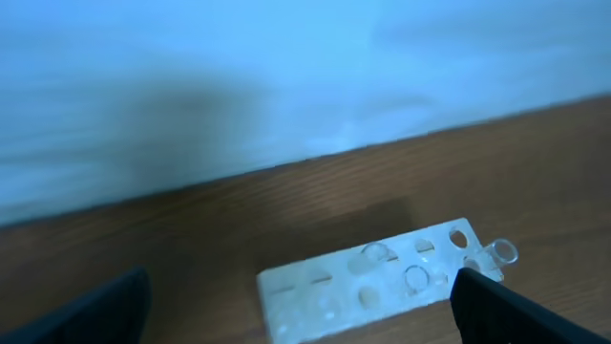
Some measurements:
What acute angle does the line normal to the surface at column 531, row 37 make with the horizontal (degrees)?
1°

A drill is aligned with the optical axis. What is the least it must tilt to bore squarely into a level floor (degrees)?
31°

